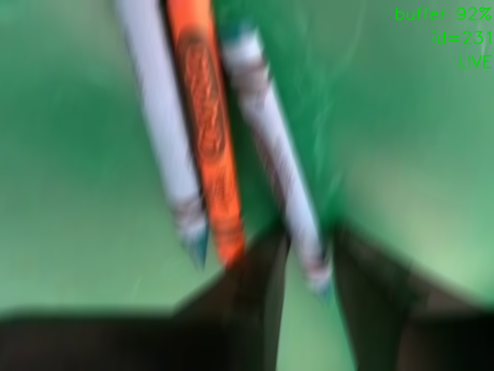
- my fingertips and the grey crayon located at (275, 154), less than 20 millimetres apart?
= No
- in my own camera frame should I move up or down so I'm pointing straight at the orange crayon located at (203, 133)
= up
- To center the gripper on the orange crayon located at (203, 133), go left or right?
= left
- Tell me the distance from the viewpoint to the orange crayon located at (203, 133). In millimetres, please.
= 83
